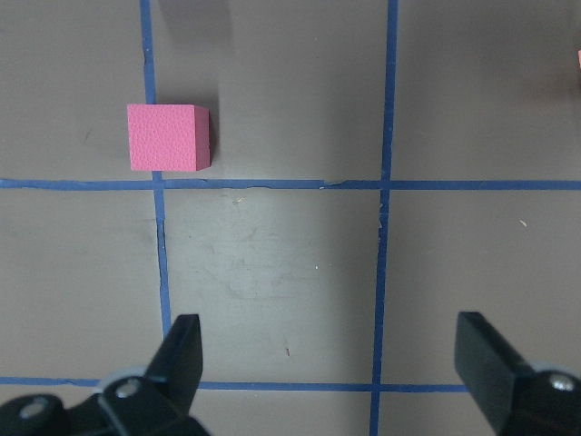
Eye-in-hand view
**Which direction and how far sideways to align the fingertips with the pinkish-red block at column 169, row 137?**
Left by 132 mm.

**How far must I push the gripper forward so the fingertips line up with the pinkish-red block at column 169, row 137?**
234 mm.

**From the camera's perspective on the wrist, up or down to point at the pinkish-red block at column 169, row 137?**
Up.

